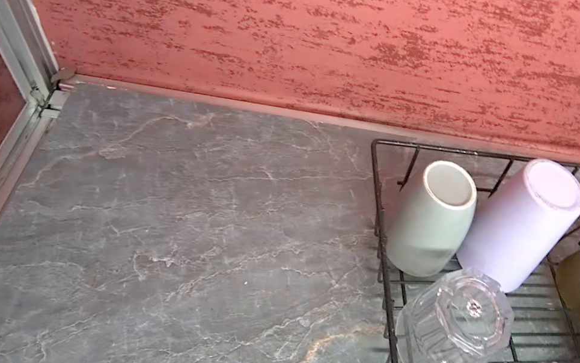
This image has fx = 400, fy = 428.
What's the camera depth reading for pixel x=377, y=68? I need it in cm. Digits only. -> 50.5
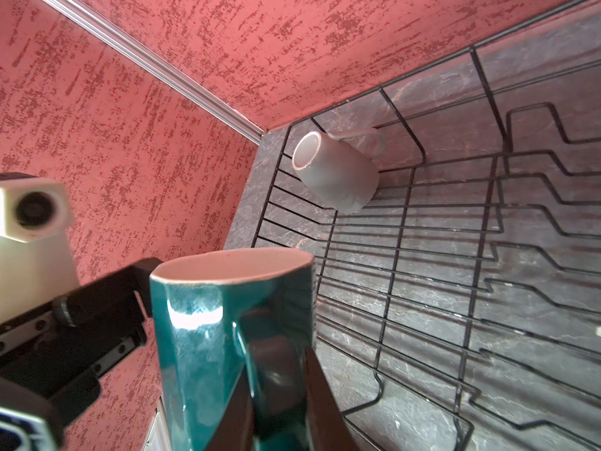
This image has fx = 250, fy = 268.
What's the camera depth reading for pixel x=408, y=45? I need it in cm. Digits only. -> 38.8
